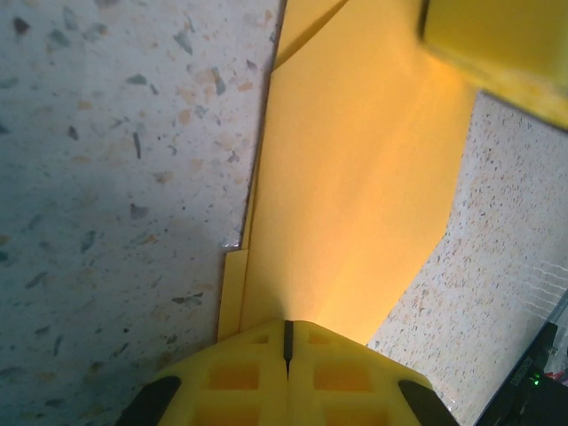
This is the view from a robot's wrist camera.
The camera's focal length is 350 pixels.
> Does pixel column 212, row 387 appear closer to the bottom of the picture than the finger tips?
yes
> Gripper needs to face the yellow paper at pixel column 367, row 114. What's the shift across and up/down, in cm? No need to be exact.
2 cm right, 5 cm up
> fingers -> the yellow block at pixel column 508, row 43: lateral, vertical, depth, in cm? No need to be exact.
5 cm right, 7 cm up, 2 cm forward
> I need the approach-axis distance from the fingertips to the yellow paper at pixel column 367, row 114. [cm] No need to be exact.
3 cm
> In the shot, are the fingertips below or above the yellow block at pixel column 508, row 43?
below
